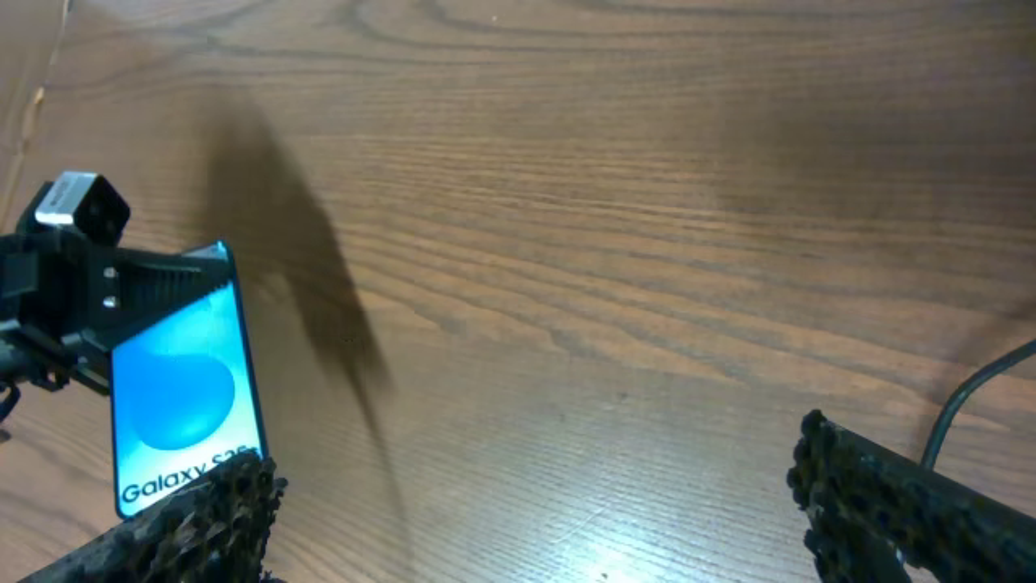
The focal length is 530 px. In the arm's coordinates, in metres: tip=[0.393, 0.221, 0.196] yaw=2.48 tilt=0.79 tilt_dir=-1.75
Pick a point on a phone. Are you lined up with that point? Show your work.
Phone: at (185, 397)
Spot straight below the gripper: (679, 446)
Gap right in the picture ≈ -0.238 m
Gap up in the picture ≈ 0.022 m
Picture right, in the arm's axes = (cos(yaw), sin(yaw)) = (cos(2.48), sin(2.48)) = (-0.789, 0.614)
Picture up, in the arm's axes = (-sin(yaw), cos(yaw)) = (-0.614, -0.789)
Move = gap right × picture right + gap up × picture up = -0.238 × (-0.789, 0.614) + 0.022 × (-0.614, -0.789) = (0.174, -0.163) m
New position = tip + move = (0.393, 0.221) + (0.174, -0.163) = (0.567, 0.058) m
Distance to move = √(0.174² + (-0.163)²) = 0.238 m
Lined up (within 0.02 m)? 0.238 ≥ 0.02, so no
